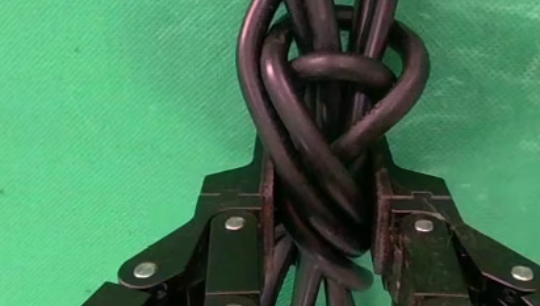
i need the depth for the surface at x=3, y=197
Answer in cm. 21.0 cm
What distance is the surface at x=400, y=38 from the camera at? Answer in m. 0.143 m
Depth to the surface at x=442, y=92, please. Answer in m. 0.168 m
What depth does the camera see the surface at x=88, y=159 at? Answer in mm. 198 mm
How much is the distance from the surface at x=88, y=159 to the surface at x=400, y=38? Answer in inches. 4.5 in
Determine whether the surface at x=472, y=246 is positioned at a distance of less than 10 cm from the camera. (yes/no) No
